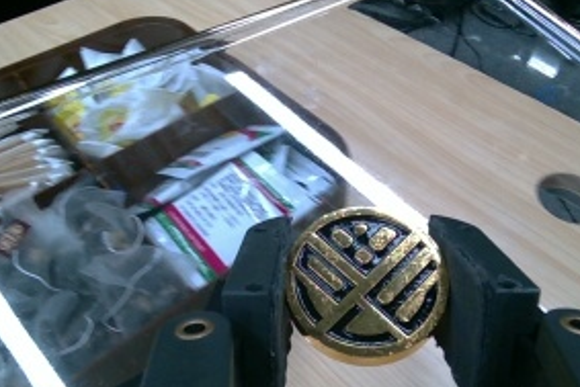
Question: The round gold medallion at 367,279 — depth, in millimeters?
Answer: 81

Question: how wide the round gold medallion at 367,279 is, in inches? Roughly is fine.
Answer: 1

